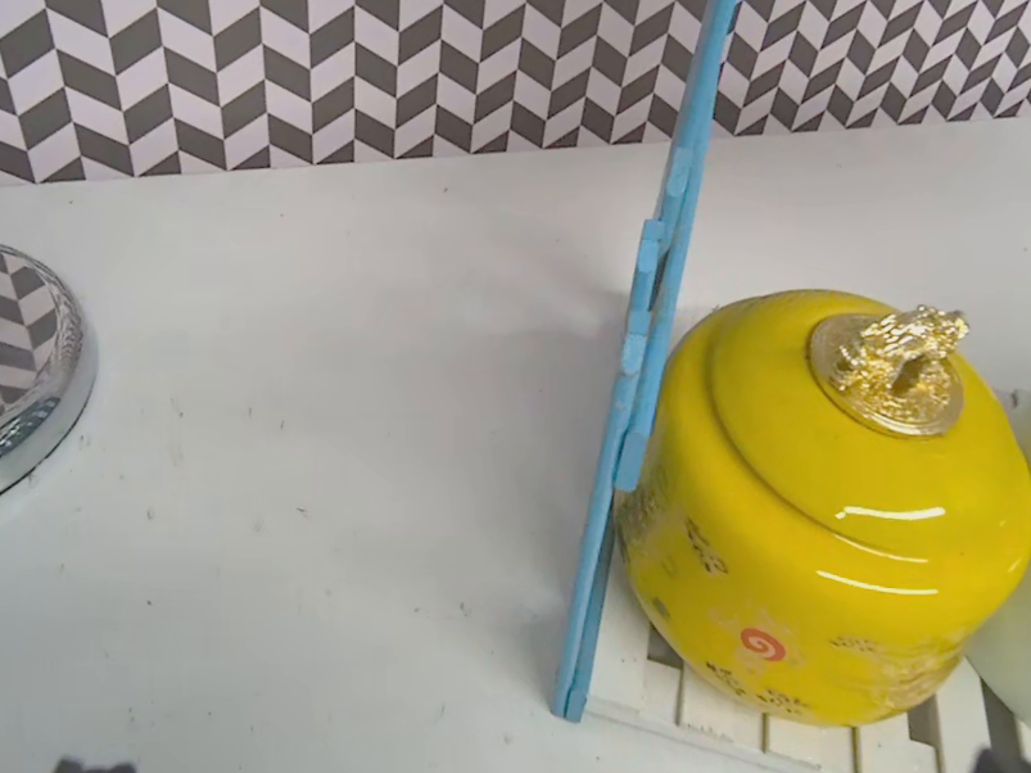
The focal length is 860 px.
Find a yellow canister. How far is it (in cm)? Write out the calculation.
Location: (824, 524)
Opposite edges: (762, 706), (901, 312)
Span in pixels = √((901 - 762)² + (706 - 312)²) = 418 px
Actual span ≈ 13.3 cm
Depth = focal length × actual span / span in pixels = 860 × 13.3 / 418 = 27.4 cm
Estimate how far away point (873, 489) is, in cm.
26.8
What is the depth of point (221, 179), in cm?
49.4
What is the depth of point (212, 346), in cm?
40.5
